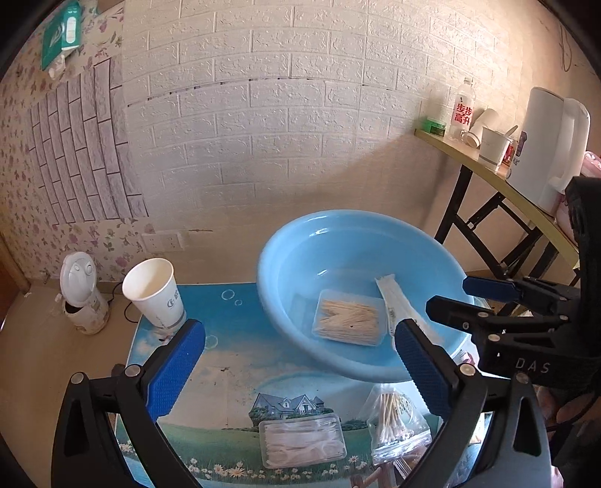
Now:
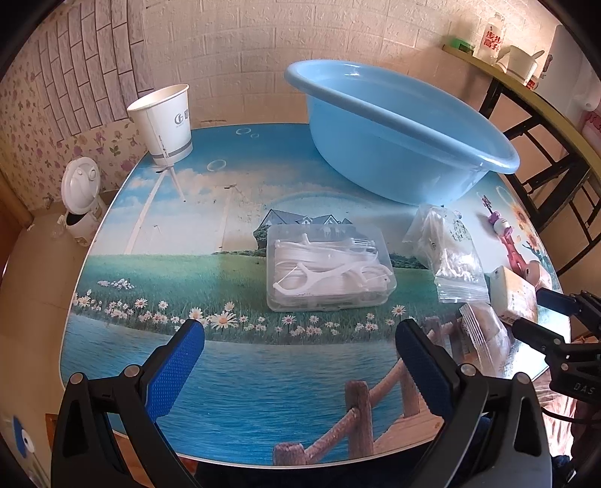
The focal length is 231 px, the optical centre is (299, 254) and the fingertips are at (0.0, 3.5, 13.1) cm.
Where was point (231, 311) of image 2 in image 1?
[241, 466]
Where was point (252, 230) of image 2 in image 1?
[247, 411]
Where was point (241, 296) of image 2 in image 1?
[246, 457]
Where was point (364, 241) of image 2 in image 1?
[329, 416]
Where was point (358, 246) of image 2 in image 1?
[323, 426]
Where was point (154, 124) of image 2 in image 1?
[151, 310]
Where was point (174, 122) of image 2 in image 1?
[168, 306]
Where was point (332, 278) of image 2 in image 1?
[303, 454]
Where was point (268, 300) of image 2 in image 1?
[264, 464]
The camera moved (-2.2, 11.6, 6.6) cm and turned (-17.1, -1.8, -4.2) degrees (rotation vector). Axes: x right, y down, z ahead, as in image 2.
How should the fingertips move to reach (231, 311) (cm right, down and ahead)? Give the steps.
In image 1: (241, 466)
Lens distortion: too large to triangulate
Depth: about 14.1 cm
Right of the camera: about -4.4 cm
Down from the camera: about 3.6 cm
From the fingertips = (right, down, depth) - fingertips = (-4.4, 3.6, 14.1) - (0.0, 3.5, 13.1) = (-4.4, 0.1, 1.0) cm
Between the fingers? maybe
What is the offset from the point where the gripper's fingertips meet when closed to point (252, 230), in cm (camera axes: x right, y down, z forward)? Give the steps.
In image 1: (247, 411)
Lens distortion: too large to triangulate
Depth: about 17.8 cm
Right of the camera = (x - centre x) * depth / focal length = (252 - 299) * 17.8 / 231 = -3.6 cm
Down from the camera = (y - centre y) * depth / focal length = (230 - 254) * 17.8 / 231 = -1.8 cm
From the fingertips = (right, down, depth) - fingertips = (-3.6, -1.8, 17.8) - (0.0, 3.5, 13.1) = (-3.6, -5.3, 4.7) cm
Between the fingers? no
